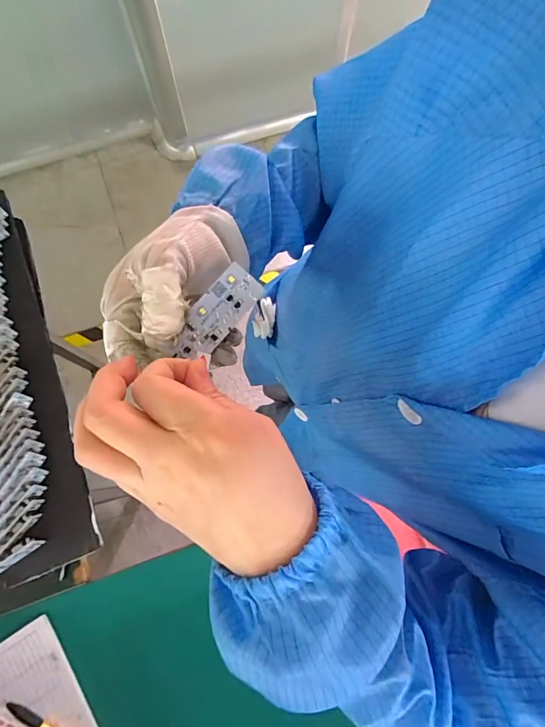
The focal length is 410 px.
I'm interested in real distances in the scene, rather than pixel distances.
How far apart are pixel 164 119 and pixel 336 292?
1.507 metres

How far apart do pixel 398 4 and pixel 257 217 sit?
152.4 centimetres

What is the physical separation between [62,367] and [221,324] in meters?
1.234

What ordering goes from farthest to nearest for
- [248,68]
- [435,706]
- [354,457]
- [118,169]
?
[118,169]
[248,68]
[354,457]
[435,706]

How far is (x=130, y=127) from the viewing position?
148.5cm

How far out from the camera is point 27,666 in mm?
471

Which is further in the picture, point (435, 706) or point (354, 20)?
point (354, 20)

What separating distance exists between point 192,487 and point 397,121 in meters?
0.225

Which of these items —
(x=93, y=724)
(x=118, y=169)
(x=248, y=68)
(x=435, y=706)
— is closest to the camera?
(x=435, y=706)

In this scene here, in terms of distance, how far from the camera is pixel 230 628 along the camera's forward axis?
0.663 ft

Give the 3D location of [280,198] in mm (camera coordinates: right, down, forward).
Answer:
(6, -127, 313)

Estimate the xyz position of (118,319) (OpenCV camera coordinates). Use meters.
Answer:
(-0.091, -0.026, 0.239)

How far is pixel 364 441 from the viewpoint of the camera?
1.158 feet

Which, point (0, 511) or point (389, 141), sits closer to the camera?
point (389, 141)

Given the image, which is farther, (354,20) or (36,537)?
(354,20)

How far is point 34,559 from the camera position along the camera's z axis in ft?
1.593

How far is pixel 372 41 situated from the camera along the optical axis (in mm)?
1386

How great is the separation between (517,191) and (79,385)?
1352 millimetres

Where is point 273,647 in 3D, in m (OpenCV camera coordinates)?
(0.000, 0.126, 0.181)

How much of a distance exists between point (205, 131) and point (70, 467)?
4.035 ft

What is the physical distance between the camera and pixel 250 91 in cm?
129.8

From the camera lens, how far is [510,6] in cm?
18.4

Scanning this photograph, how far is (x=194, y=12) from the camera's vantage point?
107.4cm
